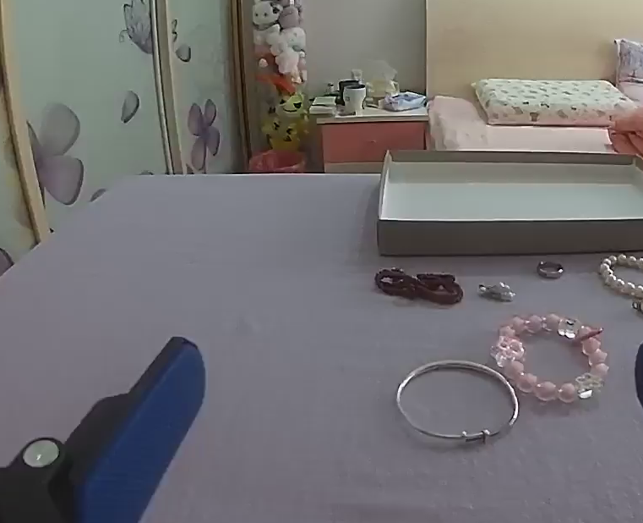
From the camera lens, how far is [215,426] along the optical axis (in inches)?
11.58

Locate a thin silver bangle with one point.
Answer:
(457,401)

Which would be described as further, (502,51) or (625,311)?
(502,51)

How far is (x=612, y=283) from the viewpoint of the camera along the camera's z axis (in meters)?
0.373

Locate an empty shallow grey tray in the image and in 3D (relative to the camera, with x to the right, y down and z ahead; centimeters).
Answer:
[544,236], at (19.3, -1.9, 42.3)

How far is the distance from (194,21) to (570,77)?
5.597 ft

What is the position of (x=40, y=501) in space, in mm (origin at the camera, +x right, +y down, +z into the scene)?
(-44, 36, 64)

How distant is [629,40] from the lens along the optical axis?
199.7cm

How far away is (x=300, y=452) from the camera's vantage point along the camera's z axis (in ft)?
0.897

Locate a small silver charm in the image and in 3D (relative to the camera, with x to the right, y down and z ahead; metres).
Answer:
[498, 293], at (0.134, 0.026, 0.382)

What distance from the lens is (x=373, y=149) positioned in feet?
7.046

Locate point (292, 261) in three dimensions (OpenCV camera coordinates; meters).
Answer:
(-0.026, 0.000, 0.467)

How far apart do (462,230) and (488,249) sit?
0.030 metres

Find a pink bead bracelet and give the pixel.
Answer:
(553, 355)

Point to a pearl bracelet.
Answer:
(641, 276)

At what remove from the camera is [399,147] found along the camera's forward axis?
6.979ft

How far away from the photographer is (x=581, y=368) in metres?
0.299

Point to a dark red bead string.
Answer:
(419, 287)

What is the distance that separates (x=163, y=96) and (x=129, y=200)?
1.122 m

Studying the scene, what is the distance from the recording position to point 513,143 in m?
1.688

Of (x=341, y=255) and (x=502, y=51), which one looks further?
(x=502, y=51)

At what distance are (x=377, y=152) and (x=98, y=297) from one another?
1844mm

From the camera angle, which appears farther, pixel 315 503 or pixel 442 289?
pixel 442 289
